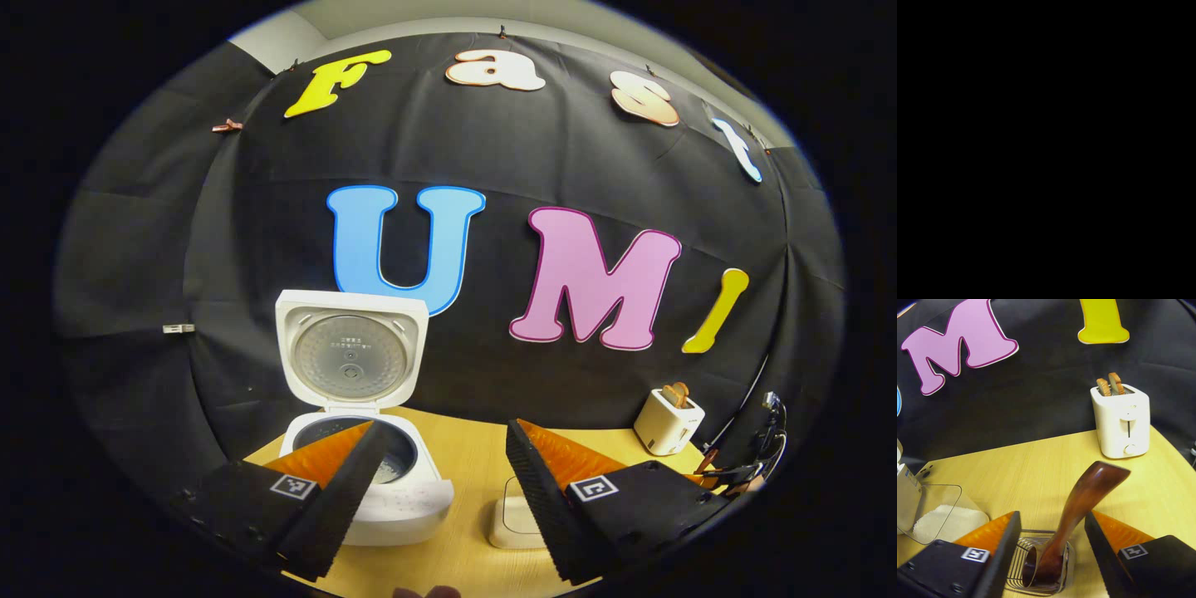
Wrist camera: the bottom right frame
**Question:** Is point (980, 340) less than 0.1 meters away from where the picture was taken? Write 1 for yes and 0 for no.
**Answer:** 0

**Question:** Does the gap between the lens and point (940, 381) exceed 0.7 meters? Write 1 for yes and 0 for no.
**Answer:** 0

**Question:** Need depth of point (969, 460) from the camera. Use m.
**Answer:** Point (969, 460) lies at roughly 0.563 meters from the camera.

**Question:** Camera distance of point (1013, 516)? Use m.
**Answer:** The estimated depth of point (1013, 516) from the camera is 0.125 meters.

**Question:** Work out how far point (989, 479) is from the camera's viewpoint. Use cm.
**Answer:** In this image, the depth of point (989, 479) is roughly 42.0 centimeters.

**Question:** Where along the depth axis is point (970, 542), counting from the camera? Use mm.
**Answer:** Point (970, 542) has a depth from the camera of 77 millimeters.

